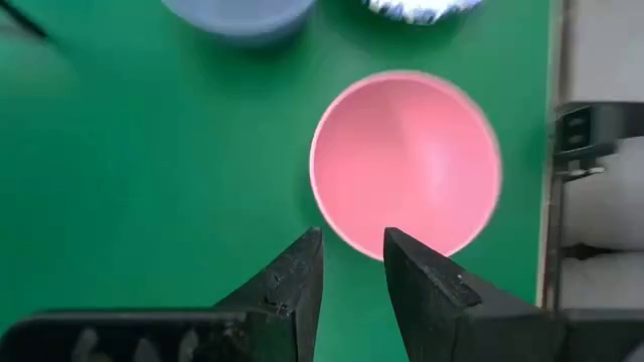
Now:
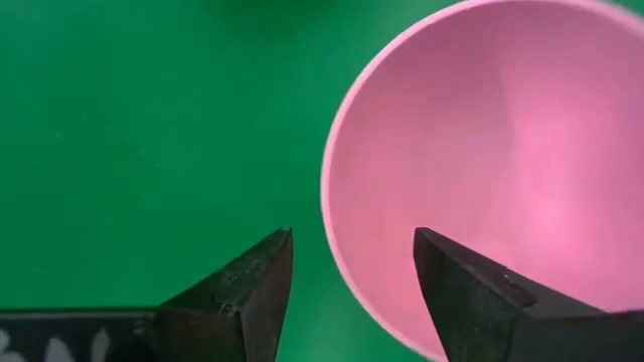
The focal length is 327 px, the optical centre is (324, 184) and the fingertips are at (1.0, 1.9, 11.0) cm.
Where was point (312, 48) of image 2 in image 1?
[289, 100]
